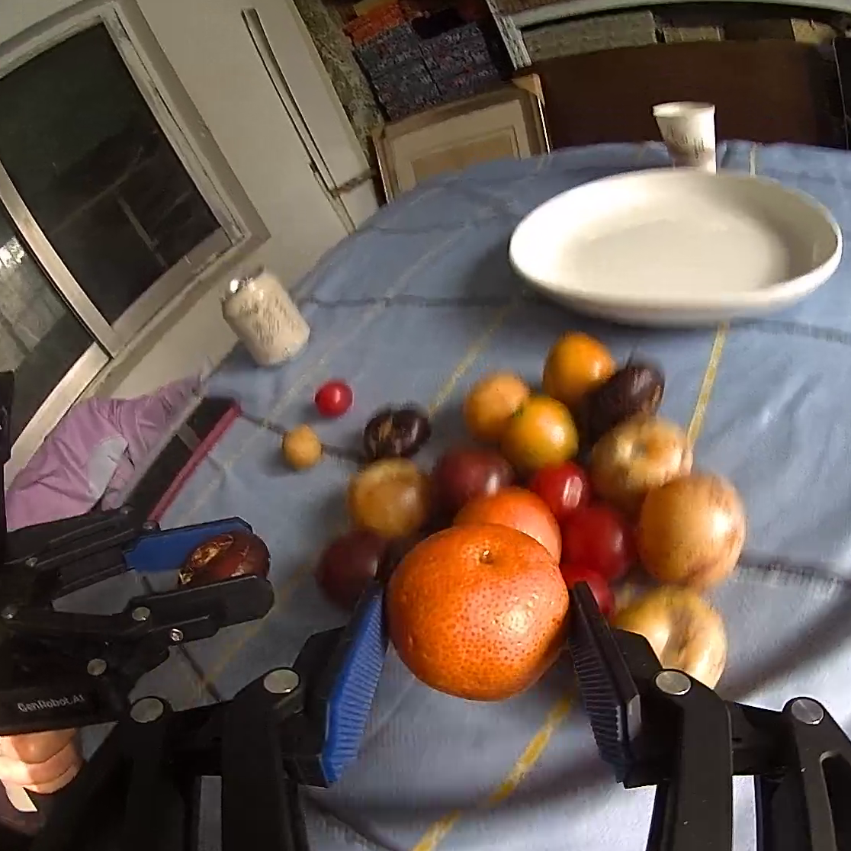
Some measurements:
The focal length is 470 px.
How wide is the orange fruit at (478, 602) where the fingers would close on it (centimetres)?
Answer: 4 cm.
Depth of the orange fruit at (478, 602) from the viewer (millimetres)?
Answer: 103 mm.
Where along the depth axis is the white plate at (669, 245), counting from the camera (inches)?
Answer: 13 in.
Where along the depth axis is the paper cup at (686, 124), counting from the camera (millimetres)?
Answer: 368 mm.
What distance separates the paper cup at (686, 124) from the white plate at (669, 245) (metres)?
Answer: 0.21 m.
